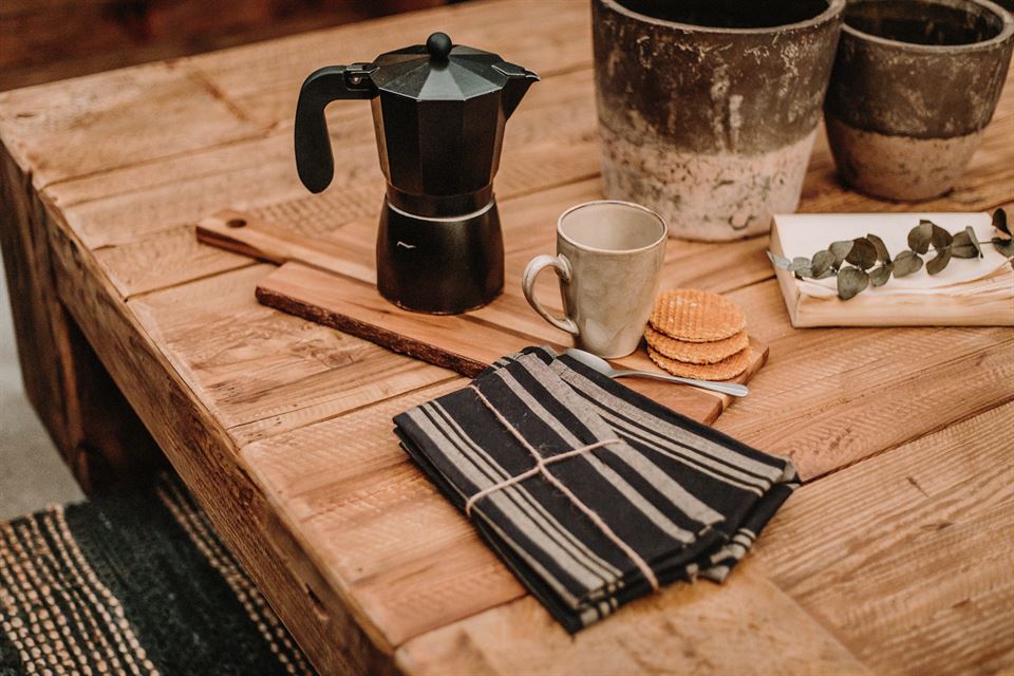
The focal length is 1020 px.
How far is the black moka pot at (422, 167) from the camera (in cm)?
86.3
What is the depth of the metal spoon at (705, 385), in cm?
86.2
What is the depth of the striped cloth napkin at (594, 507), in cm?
72.6
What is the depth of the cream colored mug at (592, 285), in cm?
85.6
